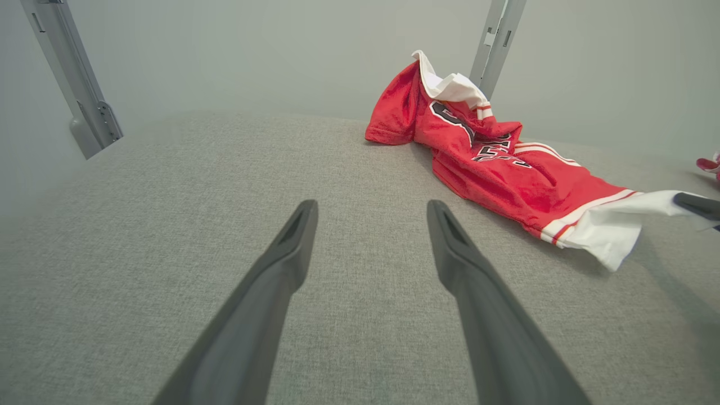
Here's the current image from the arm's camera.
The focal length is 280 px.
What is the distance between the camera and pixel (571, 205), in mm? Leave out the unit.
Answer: 262
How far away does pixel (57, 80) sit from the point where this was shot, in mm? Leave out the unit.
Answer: 561
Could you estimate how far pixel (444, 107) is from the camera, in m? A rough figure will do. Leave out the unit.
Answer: 0.34
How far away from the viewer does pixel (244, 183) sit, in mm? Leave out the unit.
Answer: 280
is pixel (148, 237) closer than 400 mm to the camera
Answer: Yes
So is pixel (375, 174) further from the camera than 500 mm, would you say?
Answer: No
